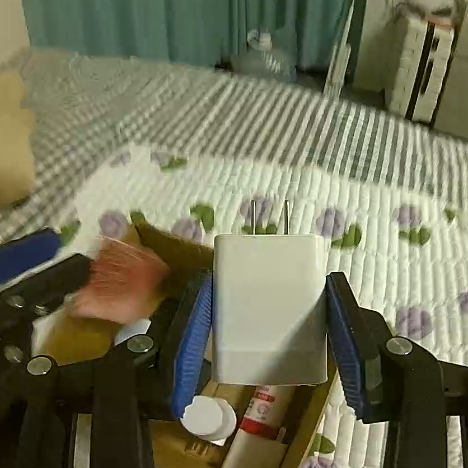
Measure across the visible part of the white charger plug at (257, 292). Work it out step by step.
Physical size ~ 3.6 cm
Endpoints: (213, 292), (322, 293)
Size in the image = sqrt((322 - 213)**2 + (293 - 292)**2) = 109 px
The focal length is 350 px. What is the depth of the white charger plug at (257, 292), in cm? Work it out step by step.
Distance = focal length * physical size / size in the image = 350 * 3.6 / 109 = 11.6 cm
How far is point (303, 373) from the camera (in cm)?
10.1
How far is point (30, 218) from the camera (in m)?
0.347
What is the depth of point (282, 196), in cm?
47.4
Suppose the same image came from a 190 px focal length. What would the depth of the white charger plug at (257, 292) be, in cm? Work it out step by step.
Distance = focal length * physical size / size in the image = 190 * 3.6 / 109 = 6.3 cm
